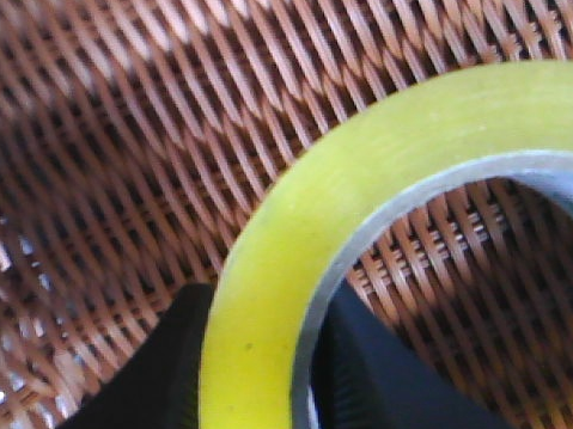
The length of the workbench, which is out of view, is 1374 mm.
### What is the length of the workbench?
1374 mm

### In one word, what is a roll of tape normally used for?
Sticking

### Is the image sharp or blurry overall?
Somewhat blurry

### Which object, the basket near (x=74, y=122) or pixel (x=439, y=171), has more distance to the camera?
The basket near (x=74, y=122)

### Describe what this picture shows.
A yellow ring that looks like a roll of tape rests on a brown woven surface, with dark, blurry shapes near the bottom edge.

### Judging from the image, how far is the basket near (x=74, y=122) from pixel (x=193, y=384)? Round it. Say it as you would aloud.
Nine centimetres

